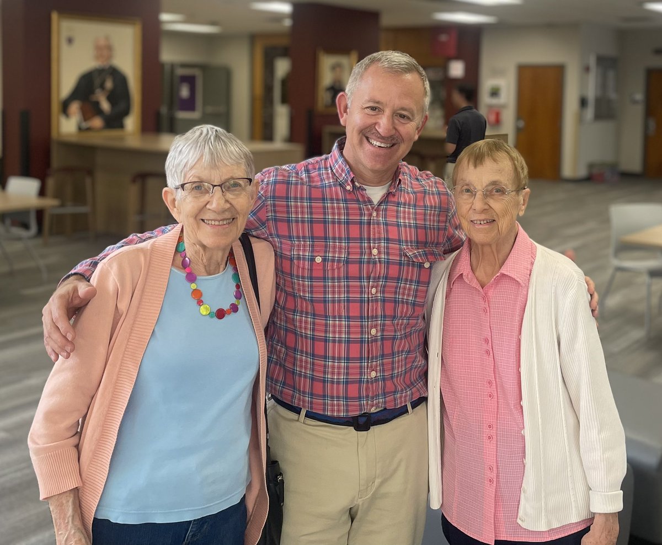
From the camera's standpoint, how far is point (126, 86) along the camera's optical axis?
10.4 meters

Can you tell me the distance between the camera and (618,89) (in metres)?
18.1

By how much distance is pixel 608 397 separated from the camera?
1.79 meters

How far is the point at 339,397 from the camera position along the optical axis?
1.96 metres

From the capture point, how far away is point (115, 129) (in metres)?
10.4

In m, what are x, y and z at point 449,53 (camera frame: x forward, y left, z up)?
(16.89, -2.51, 4.65)

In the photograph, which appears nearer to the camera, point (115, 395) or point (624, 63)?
point (115, 395)

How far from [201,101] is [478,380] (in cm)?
1825

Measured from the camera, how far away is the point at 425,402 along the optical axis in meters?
2.09

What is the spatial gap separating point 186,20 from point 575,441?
16.1 m

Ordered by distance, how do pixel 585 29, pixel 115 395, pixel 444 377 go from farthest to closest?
pixel 585 29 > pixel 444 377 > pixel 115 395

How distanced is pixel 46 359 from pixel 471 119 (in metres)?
4.08

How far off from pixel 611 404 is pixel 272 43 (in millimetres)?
18047

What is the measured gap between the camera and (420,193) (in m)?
2.11

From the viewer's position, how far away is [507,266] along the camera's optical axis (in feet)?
6.02

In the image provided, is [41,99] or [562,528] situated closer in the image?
[562,528]

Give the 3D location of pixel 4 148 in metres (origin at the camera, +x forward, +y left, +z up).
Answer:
(9.94, 4.07, 1.55)

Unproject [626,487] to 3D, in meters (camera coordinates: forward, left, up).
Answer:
(2.75, -1.02, -0.74)

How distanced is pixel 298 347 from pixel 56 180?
28.4ft

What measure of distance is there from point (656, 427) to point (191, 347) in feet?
6.80

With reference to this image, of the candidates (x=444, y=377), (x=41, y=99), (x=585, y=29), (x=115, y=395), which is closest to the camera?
(x=115, y=395)

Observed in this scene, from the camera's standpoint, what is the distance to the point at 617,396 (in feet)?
10.7

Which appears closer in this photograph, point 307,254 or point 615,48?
point 307,254
